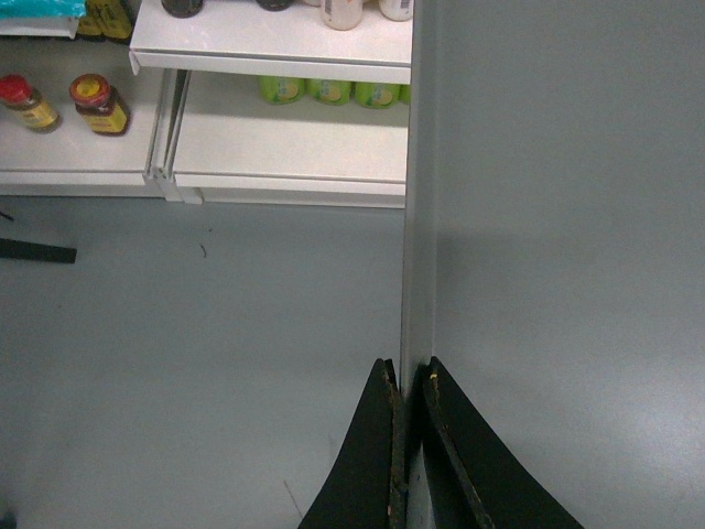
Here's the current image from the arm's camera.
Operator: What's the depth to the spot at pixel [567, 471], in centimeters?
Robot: 10.0
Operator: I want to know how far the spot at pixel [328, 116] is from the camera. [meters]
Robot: 0.952
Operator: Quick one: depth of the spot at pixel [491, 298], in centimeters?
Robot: 10.9
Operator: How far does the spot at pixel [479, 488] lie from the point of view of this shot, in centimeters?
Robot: 6.5
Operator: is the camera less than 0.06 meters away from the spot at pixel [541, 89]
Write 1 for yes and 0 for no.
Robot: 0
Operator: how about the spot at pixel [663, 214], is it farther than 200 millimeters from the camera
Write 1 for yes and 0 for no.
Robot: 0
